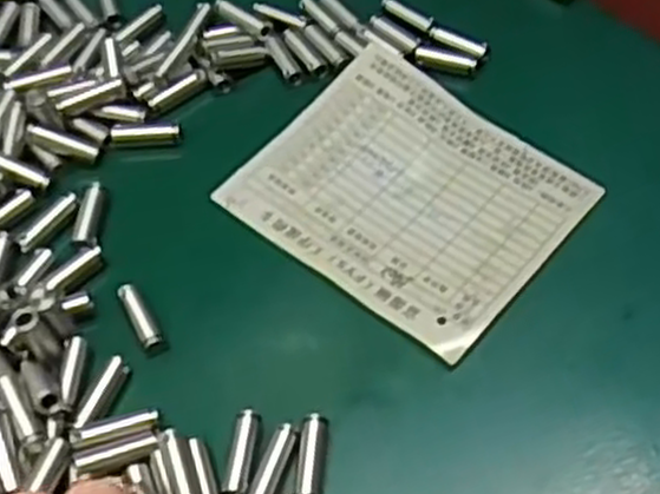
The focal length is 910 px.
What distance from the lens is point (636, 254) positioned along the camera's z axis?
0.974 ft

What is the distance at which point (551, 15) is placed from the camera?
361mm

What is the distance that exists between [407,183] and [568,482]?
0.120 meters

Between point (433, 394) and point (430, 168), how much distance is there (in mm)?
90

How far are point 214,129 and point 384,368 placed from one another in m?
0.122

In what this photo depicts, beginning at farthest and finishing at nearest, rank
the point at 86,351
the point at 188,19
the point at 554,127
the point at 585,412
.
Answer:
the point at 188,19 → the point at 554,127 → the point at 86,351 → the point at 585,412

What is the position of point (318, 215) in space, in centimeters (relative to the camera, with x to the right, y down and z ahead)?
(-0.4, -1.1, 32.2)

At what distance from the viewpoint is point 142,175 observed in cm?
34.2

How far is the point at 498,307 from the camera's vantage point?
0.289m

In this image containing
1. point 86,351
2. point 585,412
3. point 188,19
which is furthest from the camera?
point 188,19

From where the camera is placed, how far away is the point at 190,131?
0.352 metres

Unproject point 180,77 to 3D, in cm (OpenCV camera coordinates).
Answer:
(-5.7, -6.5, 35.8)

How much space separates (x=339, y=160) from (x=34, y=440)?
0.136 metres

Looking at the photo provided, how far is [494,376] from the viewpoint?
27.9cm

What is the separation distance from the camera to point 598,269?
0.296 metres

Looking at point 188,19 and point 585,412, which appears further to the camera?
point 188,19

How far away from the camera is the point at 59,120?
13.56 inches

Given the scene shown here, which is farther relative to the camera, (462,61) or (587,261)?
(462,61)

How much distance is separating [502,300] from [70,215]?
0.499ft

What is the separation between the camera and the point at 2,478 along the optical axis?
0.267 meters

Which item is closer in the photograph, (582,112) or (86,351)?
(86,351)

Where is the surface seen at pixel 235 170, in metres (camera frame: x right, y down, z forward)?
(-0.034, -0.028, 0.336)

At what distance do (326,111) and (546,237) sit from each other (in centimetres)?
9.7
